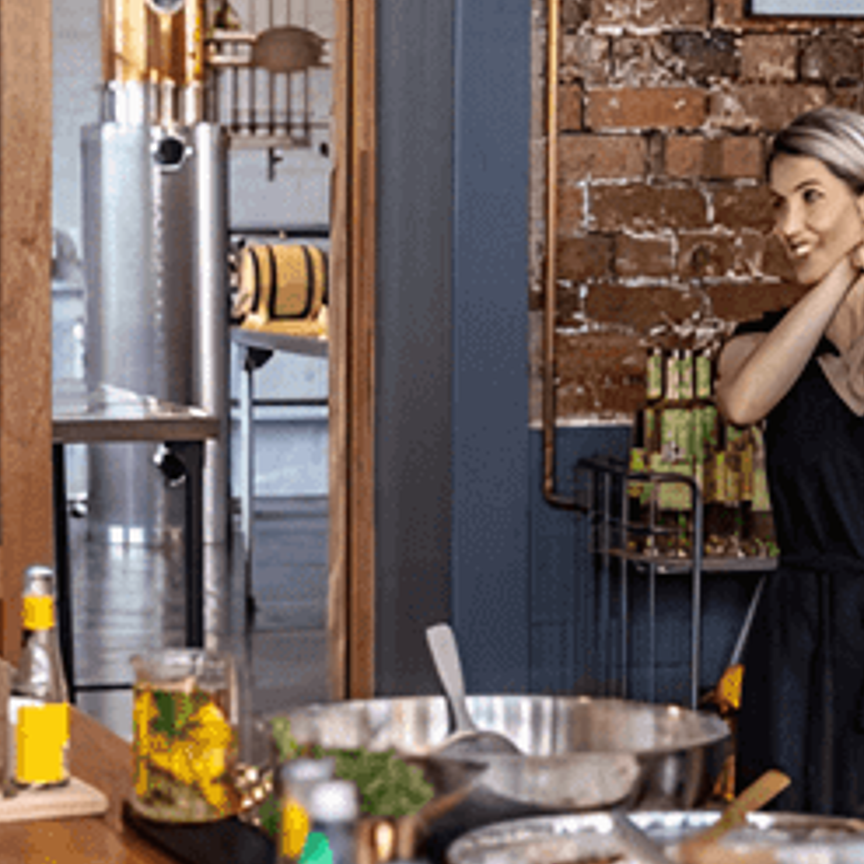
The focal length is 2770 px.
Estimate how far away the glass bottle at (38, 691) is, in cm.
322.7
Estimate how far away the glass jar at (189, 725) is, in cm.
297.5
